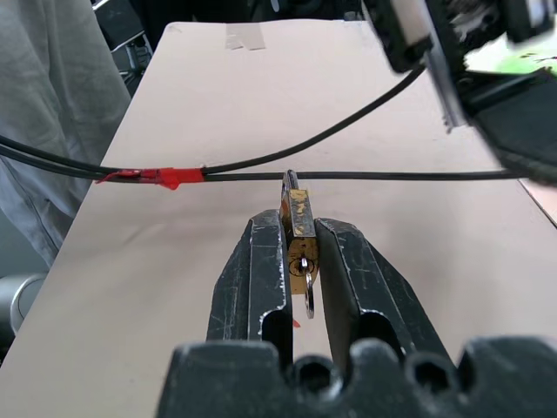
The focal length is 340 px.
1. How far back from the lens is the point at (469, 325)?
22.3 cm
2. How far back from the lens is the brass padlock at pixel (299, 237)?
8.8 cm
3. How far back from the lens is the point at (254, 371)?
5.0 cm
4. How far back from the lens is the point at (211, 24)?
59.2 cm
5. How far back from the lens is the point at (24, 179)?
58.7 cm
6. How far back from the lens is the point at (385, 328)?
6.2 cm
